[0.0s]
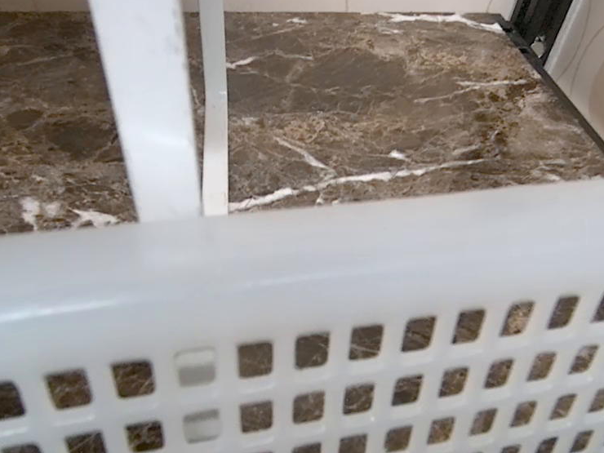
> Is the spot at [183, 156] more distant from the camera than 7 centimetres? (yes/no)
Yes
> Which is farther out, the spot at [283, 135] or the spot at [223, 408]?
The spot at [283, 135]
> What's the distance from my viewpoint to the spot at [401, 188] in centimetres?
27.7 centimetres
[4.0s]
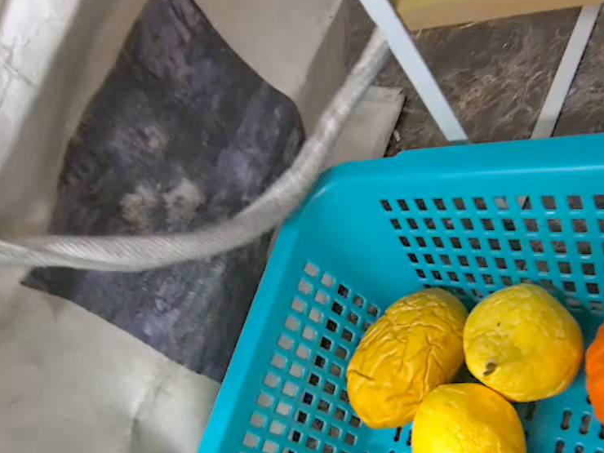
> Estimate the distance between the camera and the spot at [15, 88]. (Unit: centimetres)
23.4 centimetres
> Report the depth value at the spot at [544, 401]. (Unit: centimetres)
28.2 centimetres
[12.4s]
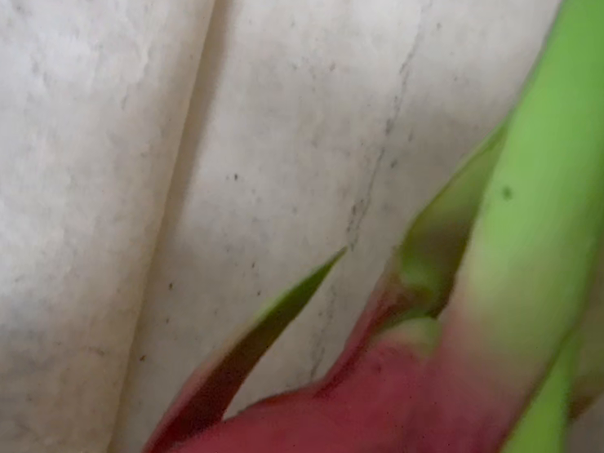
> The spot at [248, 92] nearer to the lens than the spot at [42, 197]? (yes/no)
No
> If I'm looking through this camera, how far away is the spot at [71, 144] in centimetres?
11.6 centimetres
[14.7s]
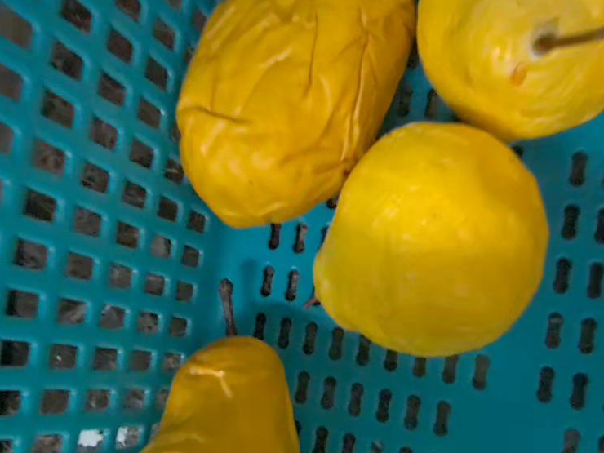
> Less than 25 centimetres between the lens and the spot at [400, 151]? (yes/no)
Yes
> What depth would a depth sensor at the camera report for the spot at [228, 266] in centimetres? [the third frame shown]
14.4 centimetres
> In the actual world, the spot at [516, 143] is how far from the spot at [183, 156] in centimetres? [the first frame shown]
26.3 centimetres
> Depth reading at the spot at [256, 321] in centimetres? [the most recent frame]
18.1 centimetres
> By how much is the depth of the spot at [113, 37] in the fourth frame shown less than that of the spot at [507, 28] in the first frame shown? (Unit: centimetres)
30.9 centimetres
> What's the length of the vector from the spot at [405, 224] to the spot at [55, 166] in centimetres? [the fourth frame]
8.2 centimetres
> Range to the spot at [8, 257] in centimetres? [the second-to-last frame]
11.1 centimetres
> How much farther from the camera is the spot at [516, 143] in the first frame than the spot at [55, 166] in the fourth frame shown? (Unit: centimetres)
18.3 centimetres
